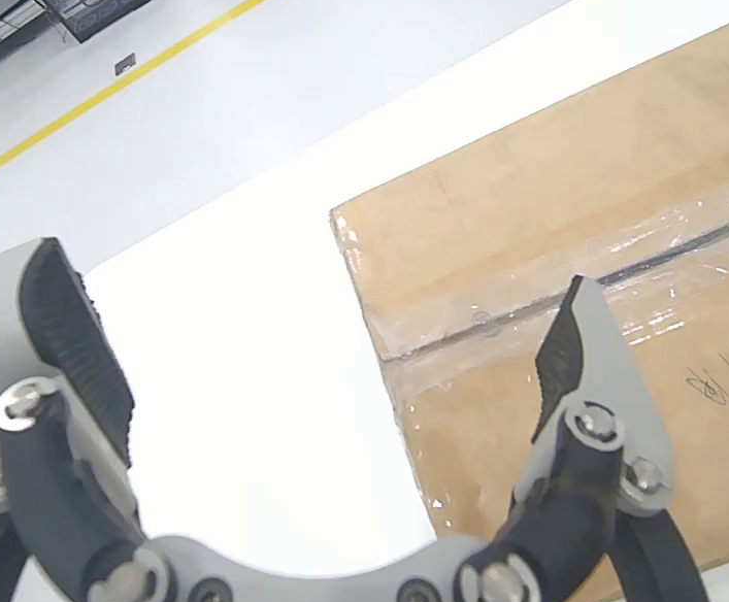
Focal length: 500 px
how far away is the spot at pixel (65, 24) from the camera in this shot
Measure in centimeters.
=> 224cm from the camera.
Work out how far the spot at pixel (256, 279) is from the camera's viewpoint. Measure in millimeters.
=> 509mm, roughly.
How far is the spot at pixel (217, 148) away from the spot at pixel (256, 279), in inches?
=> Somewhere around 48in.
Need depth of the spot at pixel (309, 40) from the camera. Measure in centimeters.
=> It's 169cm away.
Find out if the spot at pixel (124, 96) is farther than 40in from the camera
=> yep
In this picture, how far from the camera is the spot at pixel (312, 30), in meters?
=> 1.71m.
